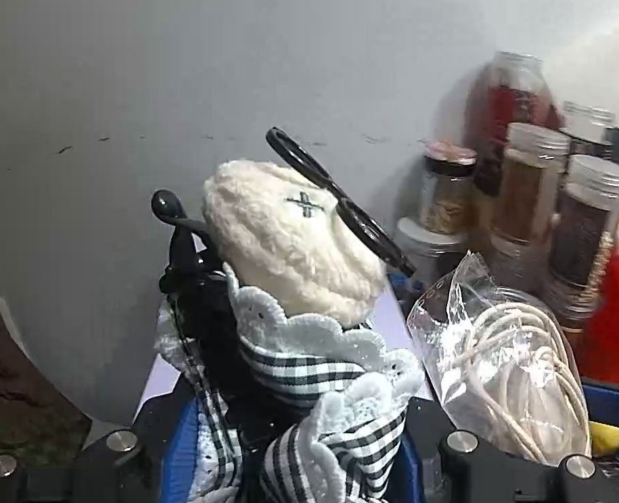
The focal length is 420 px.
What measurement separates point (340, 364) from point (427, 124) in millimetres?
420

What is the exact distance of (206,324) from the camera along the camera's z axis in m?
0.095

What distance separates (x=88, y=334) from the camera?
2.080ft

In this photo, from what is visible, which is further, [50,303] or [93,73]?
[50,303]

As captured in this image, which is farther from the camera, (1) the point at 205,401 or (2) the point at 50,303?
(2) the point at 50,303

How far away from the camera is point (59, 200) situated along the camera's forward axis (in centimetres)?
51.8

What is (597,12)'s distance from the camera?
0.347m

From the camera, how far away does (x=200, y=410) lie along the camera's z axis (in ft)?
0.296

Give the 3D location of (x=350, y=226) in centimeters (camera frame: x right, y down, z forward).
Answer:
(0.9, -0.5, 8.7)

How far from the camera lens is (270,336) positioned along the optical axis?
80 mm

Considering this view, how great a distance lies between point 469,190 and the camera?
0.426 meters

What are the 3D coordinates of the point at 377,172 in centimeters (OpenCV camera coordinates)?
(8.0, -9.2, 47.5)

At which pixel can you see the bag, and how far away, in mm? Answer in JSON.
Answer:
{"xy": [506, 378], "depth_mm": 125}

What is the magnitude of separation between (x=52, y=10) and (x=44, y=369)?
2.189 feet

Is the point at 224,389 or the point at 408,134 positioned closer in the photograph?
the point at 224,389

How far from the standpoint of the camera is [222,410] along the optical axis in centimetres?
9.0

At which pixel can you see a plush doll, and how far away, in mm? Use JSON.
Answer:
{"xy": [289, 236], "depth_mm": 82}

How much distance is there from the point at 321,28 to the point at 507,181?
249 millimetres

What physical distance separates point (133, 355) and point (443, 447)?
0.669m
